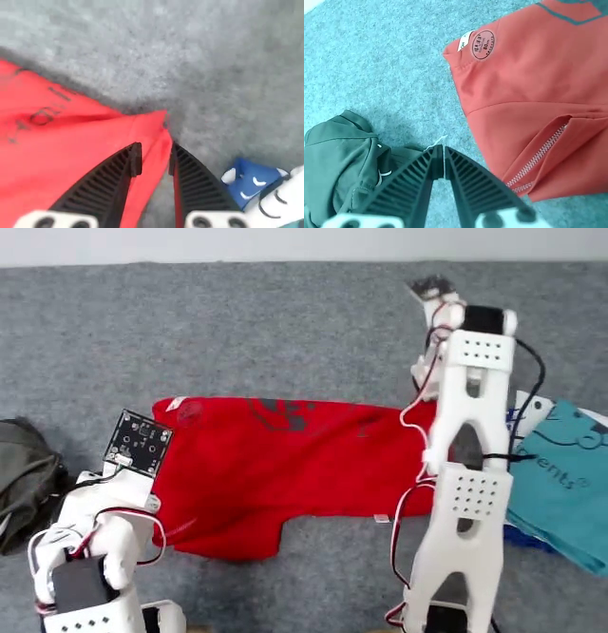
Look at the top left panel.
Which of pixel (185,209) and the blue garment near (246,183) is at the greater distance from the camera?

Depth comparison of pixel (185,209) and the blue garment near (246,183): the farther is the blue garment near (246,183).

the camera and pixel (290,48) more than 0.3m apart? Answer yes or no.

No.

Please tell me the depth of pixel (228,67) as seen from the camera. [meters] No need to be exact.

Along the camera's viewing axis, pixel (228,67) is 0.15m out.

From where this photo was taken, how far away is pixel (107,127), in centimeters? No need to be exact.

Pixel (107,127) is at a depth of 15cm.

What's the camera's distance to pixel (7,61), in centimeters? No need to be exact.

The range from the camera to pixel (7,61) is 14cm.

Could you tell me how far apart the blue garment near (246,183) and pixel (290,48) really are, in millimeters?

As the crow flies, the blue garment near (246,183) to pixel (290,48) is 99mm.

